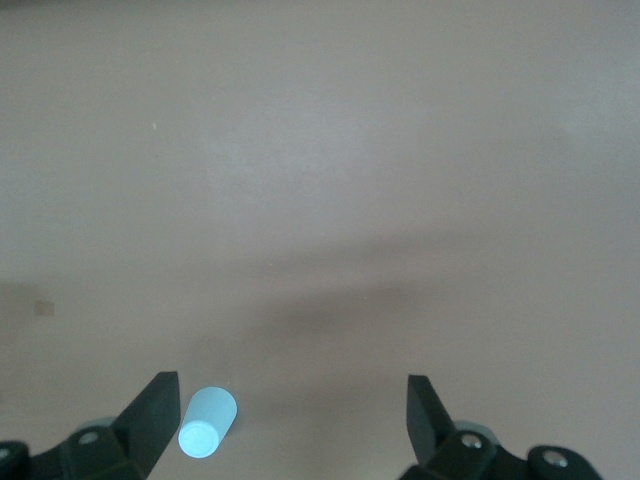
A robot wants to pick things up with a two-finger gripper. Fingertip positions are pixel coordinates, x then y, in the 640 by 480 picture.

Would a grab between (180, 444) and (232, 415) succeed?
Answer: Yes

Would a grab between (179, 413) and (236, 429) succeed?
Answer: Yes

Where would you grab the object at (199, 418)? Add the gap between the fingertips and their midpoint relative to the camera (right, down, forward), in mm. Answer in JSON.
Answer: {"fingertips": [[176, 428], [234, 431]], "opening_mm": 80, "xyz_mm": [-163, 262, 534]}

